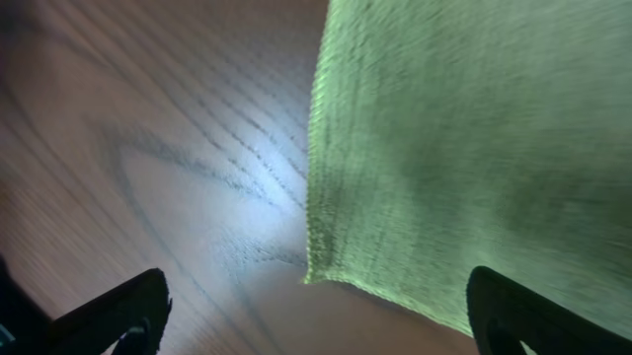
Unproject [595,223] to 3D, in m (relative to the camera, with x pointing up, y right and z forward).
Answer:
(-0.017, 0.100, 0.112)

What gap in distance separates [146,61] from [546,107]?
17.5cm

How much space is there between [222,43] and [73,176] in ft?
0.436

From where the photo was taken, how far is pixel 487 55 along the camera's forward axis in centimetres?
11.2

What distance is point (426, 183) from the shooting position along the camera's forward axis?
0.129m

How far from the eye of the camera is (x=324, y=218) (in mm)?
147

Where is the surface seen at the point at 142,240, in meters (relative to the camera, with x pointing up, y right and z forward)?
(-0.038, -0.101, 0.188)

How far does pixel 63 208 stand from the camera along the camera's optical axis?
205 millimetres

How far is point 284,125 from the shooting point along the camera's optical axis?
5.63 inches

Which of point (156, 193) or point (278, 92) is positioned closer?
point (278, 92)

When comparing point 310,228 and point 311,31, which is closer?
point 311,31

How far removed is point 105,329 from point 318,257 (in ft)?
0.312

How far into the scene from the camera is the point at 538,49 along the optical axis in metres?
0.107

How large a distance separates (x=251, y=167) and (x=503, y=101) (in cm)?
10.8

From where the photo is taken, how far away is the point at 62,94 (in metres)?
0.183

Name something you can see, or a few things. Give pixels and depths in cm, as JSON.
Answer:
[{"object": "cloth", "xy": [464, 148], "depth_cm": 12.1}]

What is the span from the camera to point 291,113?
14.1cm
